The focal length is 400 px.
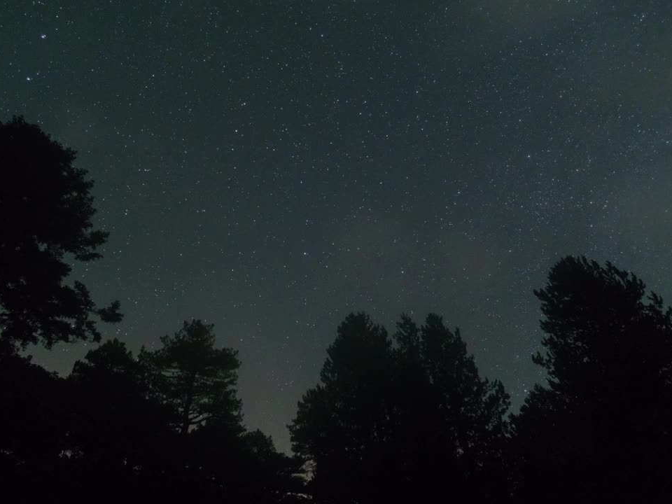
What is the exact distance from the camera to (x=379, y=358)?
1966 cm

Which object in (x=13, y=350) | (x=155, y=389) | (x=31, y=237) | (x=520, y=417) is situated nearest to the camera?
(x=13, y=350)

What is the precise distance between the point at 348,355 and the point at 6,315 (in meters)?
14.5

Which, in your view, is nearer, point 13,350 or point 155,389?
point 13,350

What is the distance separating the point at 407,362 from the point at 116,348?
43.8 feet

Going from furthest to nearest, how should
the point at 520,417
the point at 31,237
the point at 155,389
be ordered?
the point at 155,389, the point at 520,417, the point at 31,237

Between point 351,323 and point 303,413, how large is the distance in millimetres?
5379

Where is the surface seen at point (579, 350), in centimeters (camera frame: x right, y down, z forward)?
(874, 355, 1501)

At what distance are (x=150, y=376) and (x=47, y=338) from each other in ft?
27.4

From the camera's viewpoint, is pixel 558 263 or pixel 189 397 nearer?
pixel 558 263

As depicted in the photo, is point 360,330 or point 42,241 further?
point 360,330

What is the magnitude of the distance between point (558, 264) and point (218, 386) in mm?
17535

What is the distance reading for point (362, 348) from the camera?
2037cm

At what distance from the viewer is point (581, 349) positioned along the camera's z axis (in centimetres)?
1499

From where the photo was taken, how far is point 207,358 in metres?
21.7

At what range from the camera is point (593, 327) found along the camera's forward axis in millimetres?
14827

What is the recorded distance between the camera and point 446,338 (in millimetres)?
21107

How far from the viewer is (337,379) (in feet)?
66.1

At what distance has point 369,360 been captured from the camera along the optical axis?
19768mm

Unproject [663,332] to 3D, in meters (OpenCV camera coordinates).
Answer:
(10.70, 2.64, 13.89)

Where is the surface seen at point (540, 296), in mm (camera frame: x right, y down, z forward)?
(8097, 1779, 16510)

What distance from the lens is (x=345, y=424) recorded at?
18824 millimetres

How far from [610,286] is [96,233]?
1935cm
